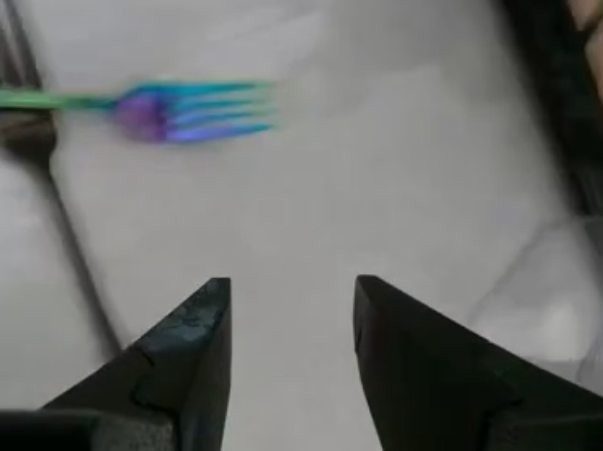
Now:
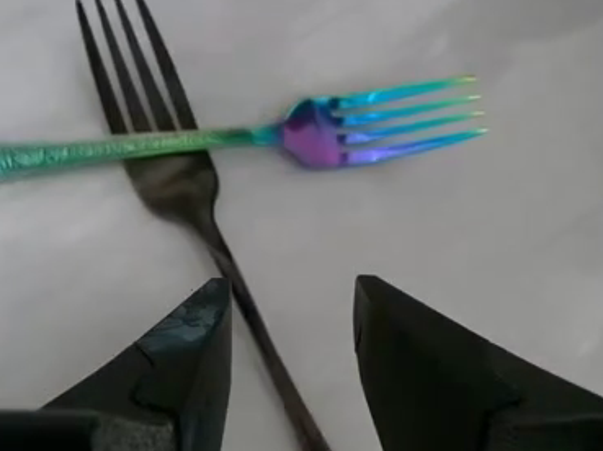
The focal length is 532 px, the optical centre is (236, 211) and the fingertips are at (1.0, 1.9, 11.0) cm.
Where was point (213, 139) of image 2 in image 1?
[57, 103]
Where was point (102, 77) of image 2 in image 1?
out of view
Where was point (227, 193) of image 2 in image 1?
[65, 148]
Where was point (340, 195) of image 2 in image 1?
[162, 163]
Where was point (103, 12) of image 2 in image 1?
out of view
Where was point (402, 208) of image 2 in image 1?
[210, 181]
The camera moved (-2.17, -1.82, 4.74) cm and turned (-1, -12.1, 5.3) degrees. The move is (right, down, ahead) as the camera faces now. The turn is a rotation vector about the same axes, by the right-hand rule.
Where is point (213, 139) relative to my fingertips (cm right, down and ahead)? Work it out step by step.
Match in image 1: (57, 103)
Lens distortion: small
With the camera's turn undone = (57, 103) rotated by (1, 12.1, -5.3) degrees = (166, 110)
Parallax in x = 166 - 213 = -47 px
Pixels from centre = 166 - 236 = -70 px
Depth = (focal length * move right - pixels from centre * move ahead) / parallax = (532 * (-2.17) - (-70) * 4.74) / (-47) = (-1154.44 - (-331.8)) / (-47) = -822.64 / (-47) = 17.5 cm
Right of the camera = (x - centre x) * depth / focal length = (213 - 236) * 17.5 / 532 = -0.8 cm
Down from the camera = (y - centre y) * depth / focal length = (139 - 211) * 17.5 / 532 = -2.4 cm
Offset = (right, down, depth) - fingertips = (-0.8, -2.4, 17.5) - (1.0, 1.9, 11.0) = (-1.8, -4.3, 6.5) cm
Between the fingers? no
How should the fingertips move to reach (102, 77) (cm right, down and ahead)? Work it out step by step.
Match in image 1: out of view, so can't triangulate
Depth by eye: about 15.7 cm
Right of the camera = (x - centre x) * depth / focal length = (102 - 236) * 15.7 / 532 = -4.0 cm
Down from the camera = (y - centre y) * depth / focal length = (77 - 211) * 15.7 / 532 = -4.0 cm
Offset = (right, down, depth) - fingertips = (-4.0, -4.0, 15.7) - (1.0, 1.9, 11.0) = (-5.0, -5.9, 4.7) cm
Between the fingers? no
